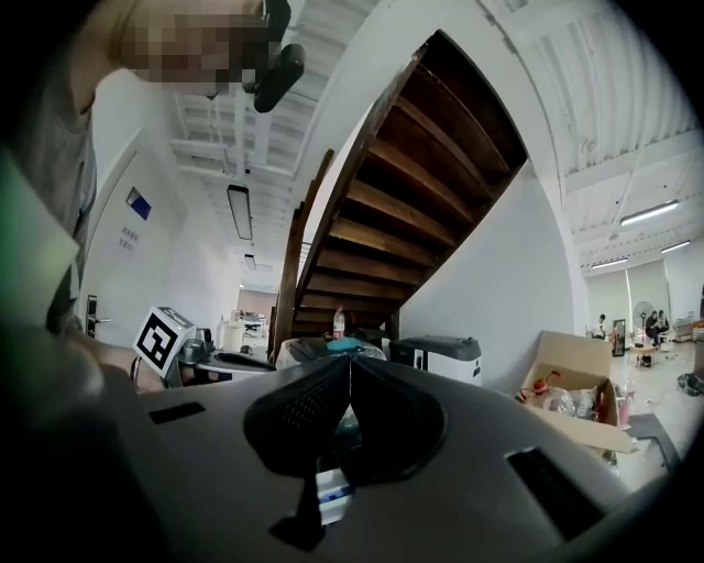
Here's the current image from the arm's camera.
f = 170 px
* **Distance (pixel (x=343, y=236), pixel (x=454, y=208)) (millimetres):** 888
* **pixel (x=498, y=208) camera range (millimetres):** 1095
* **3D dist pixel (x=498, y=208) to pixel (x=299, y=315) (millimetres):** 2204
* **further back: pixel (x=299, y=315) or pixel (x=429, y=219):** pixel (x=299, y=315)
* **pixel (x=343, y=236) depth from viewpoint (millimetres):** 1110
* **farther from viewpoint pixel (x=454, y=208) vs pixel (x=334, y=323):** pixel (x=454, y=208)
